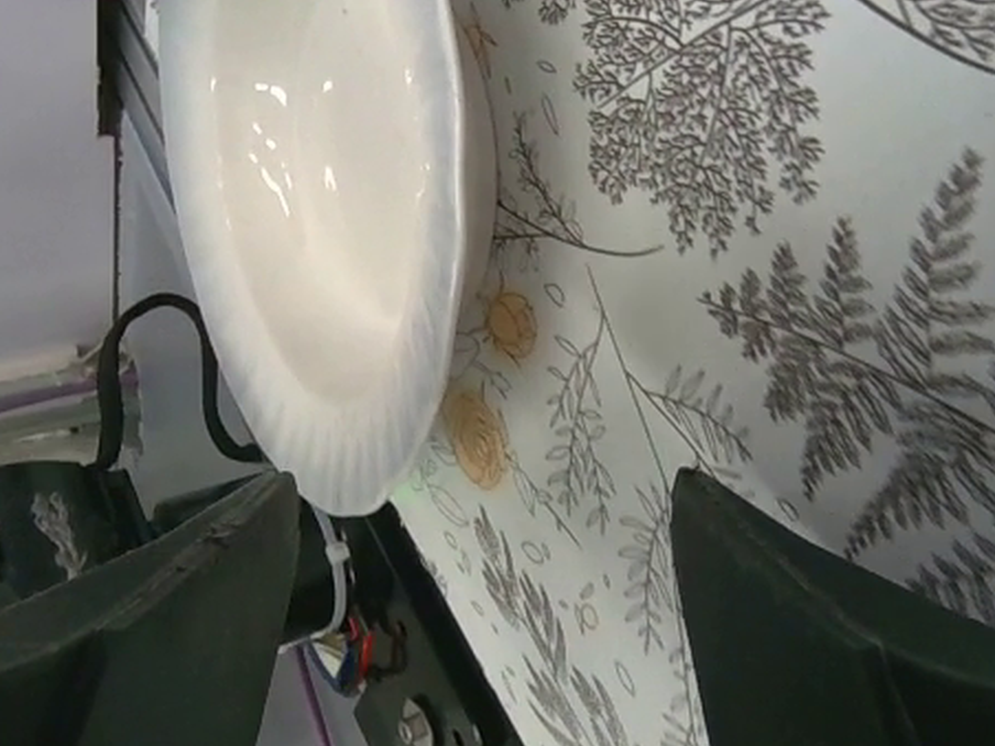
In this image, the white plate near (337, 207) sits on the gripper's left.
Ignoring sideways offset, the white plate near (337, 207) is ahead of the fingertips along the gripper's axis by 12.3 cm.
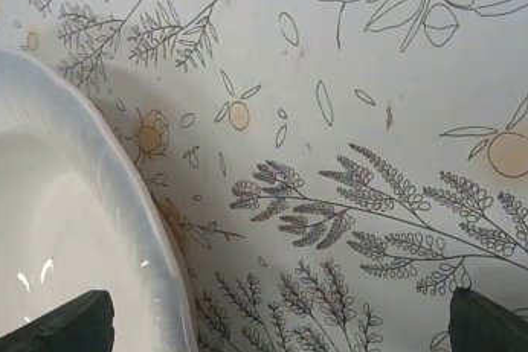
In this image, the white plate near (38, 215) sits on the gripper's left.
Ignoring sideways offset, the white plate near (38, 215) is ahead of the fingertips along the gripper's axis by 9.9 cm.
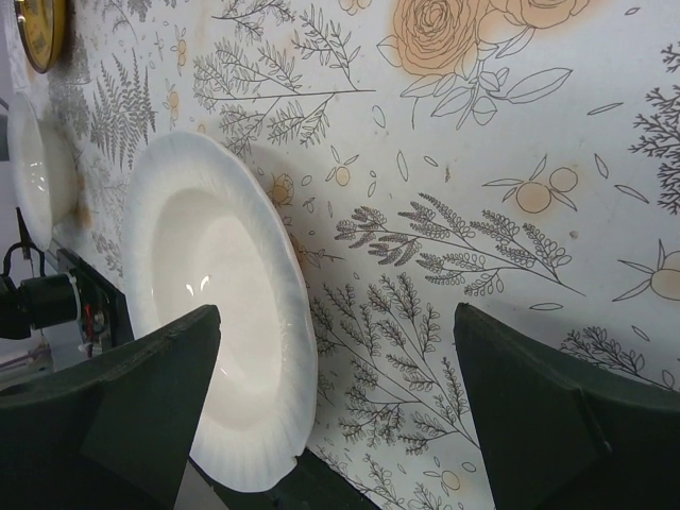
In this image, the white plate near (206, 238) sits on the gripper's left.
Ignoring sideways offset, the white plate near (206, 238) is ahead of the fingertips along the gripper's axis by 11.1 cm.
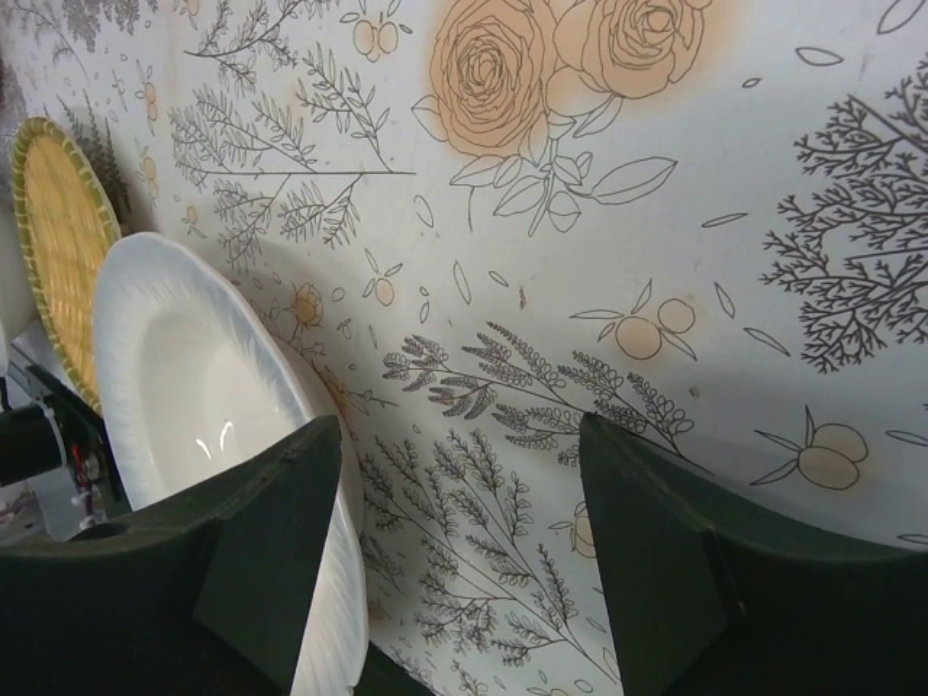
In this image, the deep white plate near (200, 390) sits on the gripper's left.
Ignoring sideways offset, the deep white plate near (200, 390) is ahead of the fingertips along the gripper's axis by 8.1 cm.
